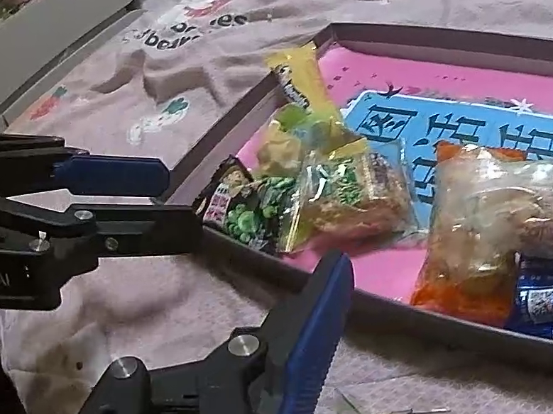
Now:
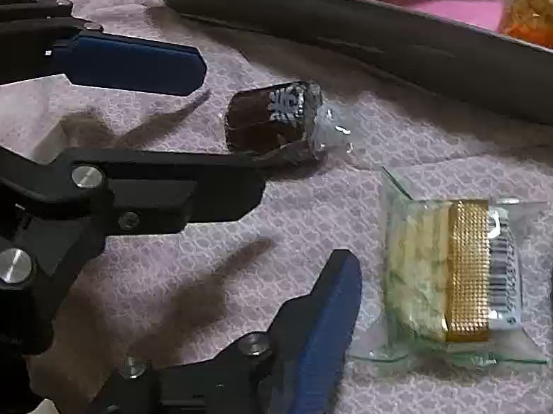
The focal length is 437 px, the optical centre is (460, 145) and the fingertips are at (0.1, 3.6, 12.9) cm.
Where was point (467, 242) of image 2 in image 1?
out of view
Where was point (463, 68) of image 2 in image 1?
[389, 319]
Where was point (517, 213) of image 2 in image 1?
out of view
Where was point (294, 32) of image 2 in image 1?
[272, 280]
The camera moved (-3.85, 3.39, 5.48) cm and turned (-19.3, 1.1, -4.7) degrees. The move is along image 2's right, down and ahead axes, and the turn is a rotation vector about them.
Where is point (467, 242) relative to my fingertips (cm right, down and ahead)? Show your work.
Same point in image 1: out of view, so can't triangulate
Depth by eye ≈ 10.3 cm
Right of the camera = (x - centre x) * depth / focal length = (467 - 460) * 10.3 / 437 = 0.2 cm
Down from the camera = (y - centre y) * depth / focal length = (242 - 145) * 10.3 / 437 = 2.3 cm
Offset = (right, down, depth) - fingertips = (0.2, 2.3, 10.3) - (0.1, 3.6, 12.9) = (0.1, -1.3, -2.6) cm
Between the fingers? no
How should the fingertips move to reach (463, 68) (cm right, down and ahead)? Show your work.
Same point in image 1: (389, 319)
Lens distortion: too large to triangulate
Depth by eye ≈ 13.5 cm
Right of the camera = (x - centre x) * depth / focal length = (463 - 460) * 13.5 / 437 = 0.1 cm
Down from the camera = (y - centre y) * depth / focal length = (68 - 145) * 13.5 / 437 = -2.4 cm
Offset = (right, down, depth) - fingertips = (0.1, -2.4, 13.5) - (0.1, 3.6, 12.9) = (0.0, -6.0, 0.6) cm
Between the fingers? no
